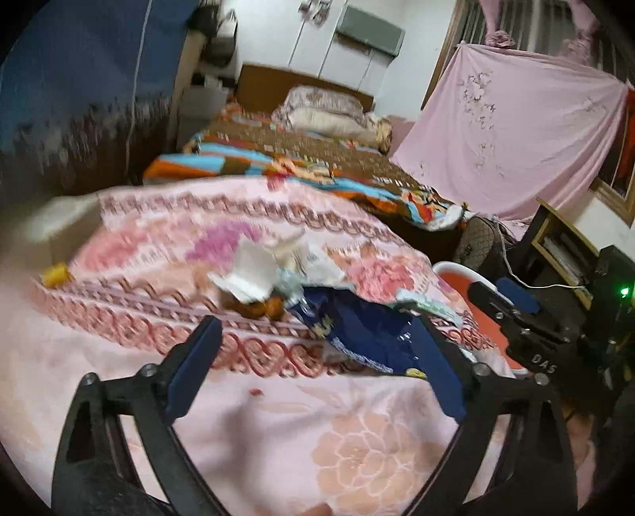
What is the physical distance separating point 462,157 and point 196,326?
1.60 metres

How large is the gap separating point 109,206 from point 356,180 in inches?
36.25

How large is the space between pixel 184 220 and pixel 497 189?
1.38m

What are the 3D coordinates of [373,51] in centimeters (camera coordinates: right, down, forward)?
(65.0, -218.3, 190.4)

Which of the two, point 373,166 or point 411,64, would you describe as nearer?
point 373,166

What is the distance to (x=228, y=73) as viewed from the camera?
182.8cm

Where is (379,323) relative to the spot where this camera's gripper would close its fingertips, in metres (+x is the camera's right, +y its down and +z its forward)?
(0.043, 0.011, 0.022)

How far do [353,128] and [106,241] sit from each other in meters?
2.07

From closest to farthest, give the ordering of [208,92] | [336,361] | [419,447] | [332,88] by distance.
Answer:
[419,447]
[336,361]
[208,92]
[332,88]

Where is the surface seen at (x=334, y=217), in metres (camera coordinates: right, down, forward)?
(0.027, -0.046, 0.313)

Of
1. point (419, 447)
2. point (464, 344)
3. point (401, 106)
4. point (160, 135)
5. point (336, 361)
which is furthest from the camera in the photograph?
point (401, 106)

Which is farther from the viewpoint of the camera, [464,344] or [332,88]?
[332,88]

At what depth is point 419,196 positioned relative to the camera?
1057mm

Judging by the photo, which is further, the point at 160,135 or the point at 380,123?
the point at 380,123

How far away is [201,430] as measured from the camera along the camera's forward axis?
0.10 meters

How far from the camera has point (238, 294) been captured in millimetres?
164

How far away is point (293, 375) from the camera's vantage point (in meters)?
0.14

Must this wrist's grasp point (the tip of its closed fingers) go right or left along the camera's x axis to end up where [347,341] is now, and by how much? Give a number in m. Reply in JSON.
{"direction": "right", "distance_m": 0.021}

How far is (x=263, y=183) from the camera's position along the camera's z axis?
1.056 ft

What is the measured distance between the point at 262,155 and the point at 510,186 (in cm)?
119.9

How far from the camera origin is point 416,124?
1.60 m

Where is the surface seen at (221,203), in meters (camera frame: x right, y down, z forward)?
(-0.109, -0.059, 0.271)

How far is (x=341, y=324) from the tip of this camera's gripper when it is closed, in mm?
27

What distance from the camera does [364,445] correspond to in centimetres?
10.1

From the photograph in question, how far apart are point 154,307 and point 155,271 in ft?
0.12

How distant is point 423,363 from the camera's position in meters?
0.09

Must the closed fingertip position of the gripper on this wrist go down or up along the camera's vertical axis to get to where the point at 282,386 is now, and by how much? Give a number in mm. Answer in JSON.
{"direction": "down", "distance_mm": 47}
